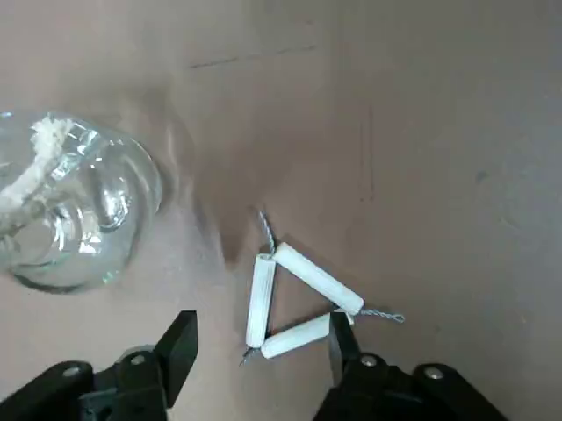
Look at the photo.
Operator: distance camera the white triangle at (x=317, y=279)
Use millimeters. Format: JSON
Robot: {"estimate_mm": 185}
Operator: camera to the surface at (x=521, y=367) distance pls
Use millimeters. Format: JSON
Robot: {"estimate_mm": 201}
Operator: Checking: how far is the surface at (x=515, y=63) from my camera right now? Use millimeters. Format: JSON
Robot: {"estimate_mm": 149}
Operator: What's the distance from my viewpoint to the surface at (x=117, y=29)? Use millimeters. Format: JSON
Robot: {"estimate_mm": 152}
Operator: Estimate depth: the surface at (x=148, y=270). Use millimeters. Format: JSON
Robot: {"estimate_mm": 192}
